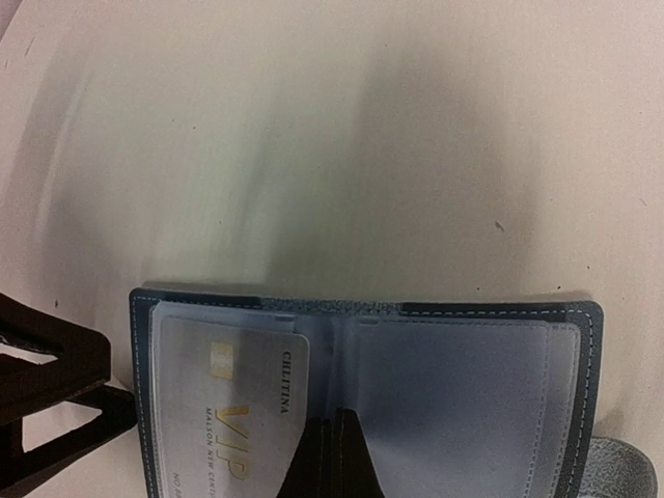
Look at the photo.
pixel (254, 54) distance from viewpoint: 0.13 m
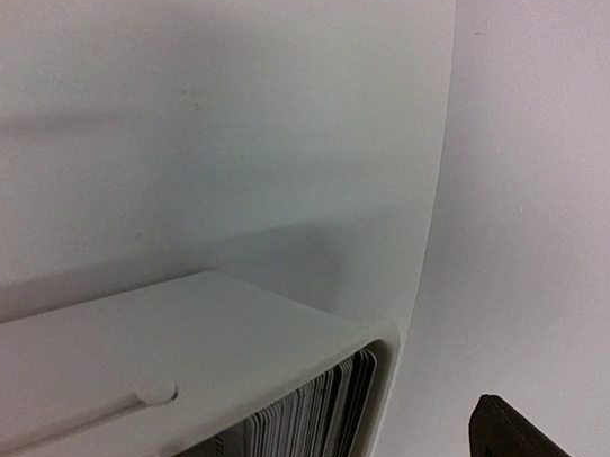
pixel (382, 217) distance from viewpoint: 0.19 m
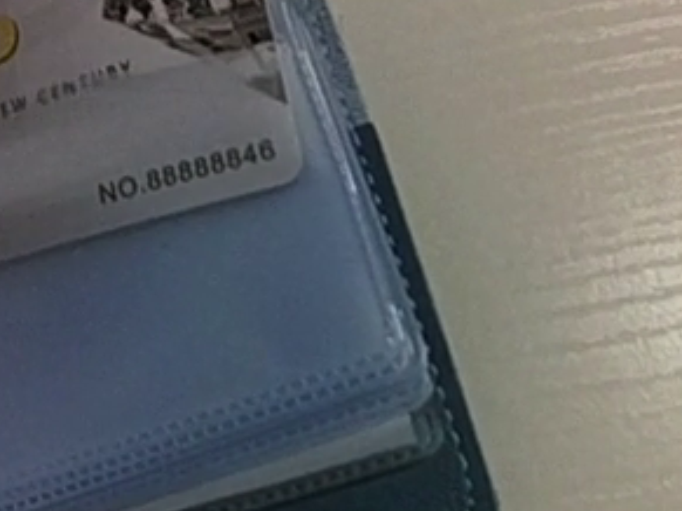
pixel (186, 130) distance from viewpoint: 0.10 m
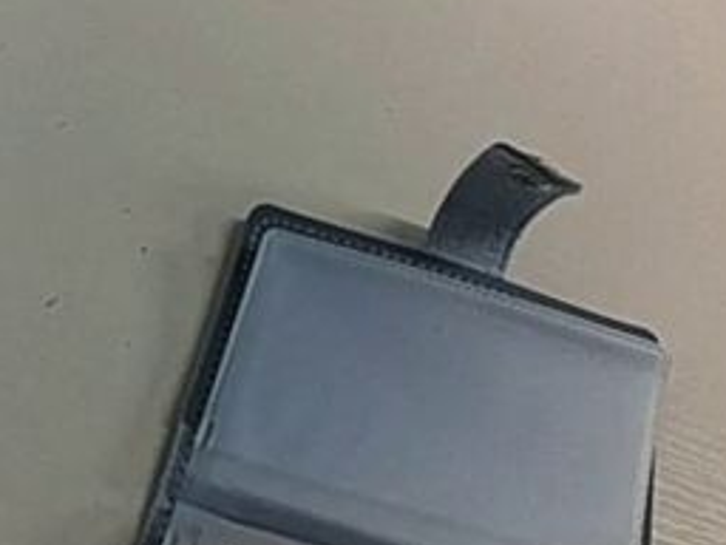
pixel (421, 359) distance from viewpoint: 0.21 m
